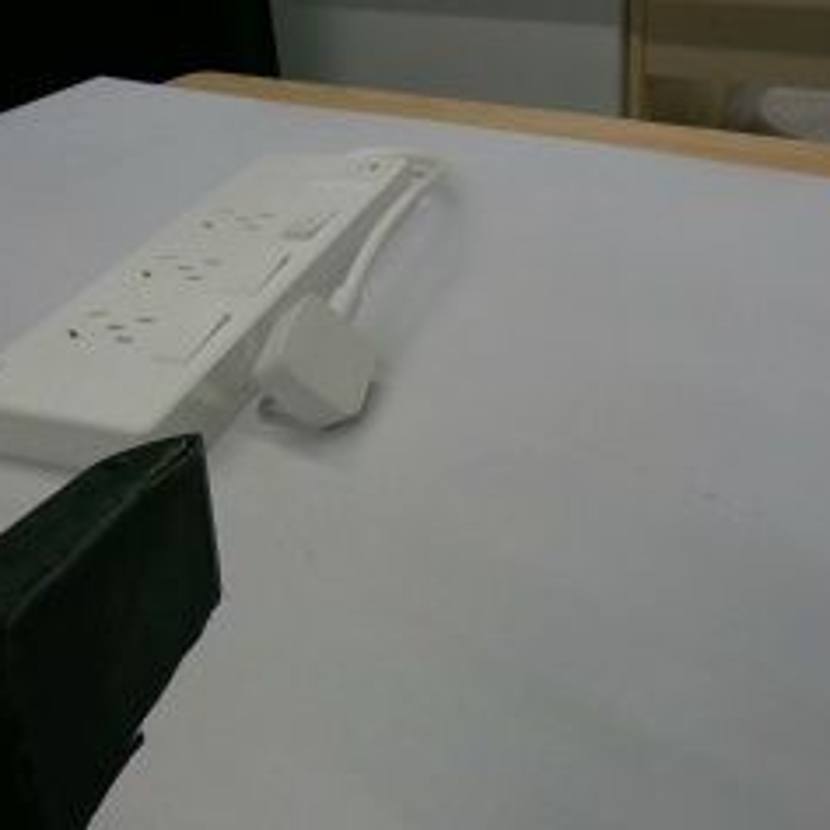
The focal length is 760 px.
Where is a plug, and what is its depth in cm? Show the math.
Position in the image: (316, 358)
Endpoints: (291, 419), (342, 315)
Span in the image = √((342 - 291)² + (419 - 315)²) = 116 px
True span ≈ 4.0 cm
Distance = focal length · true span / span in the image = 760 · 4.0 / 116 = 26.2 cm
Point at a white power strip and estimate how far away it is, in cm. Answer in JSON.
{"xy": [127, 372], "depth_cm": 25.7}
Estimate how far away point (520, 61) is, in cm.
154.7
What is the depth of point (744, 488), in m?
0.23
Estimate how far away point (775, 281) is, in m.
0.31
